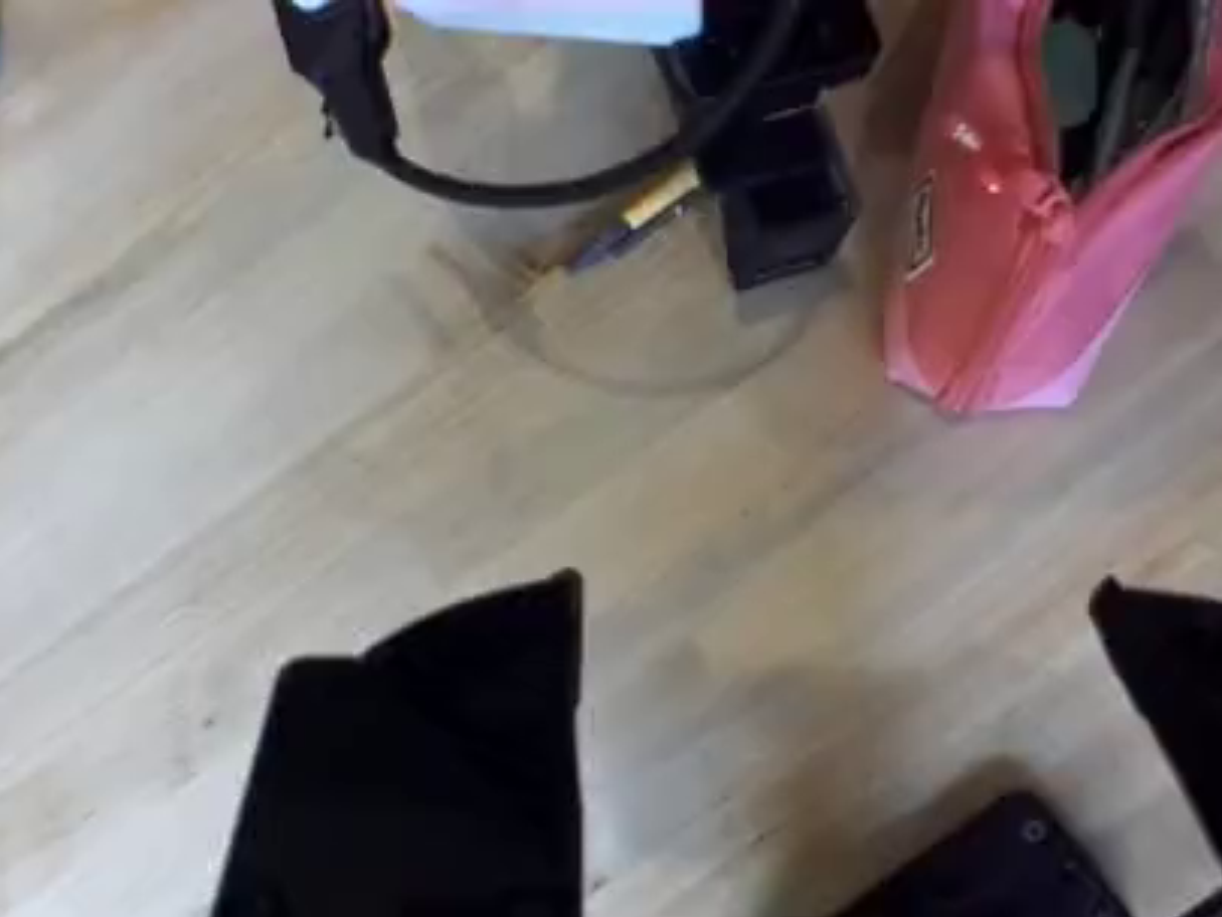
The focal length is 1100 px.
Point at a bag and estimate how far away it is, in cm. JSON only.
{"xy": [1093, 95], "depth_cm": 43.4}
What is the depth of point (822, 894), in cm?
43.2
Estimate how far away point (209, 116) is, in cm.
52.7
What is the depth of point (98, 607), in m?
0.50
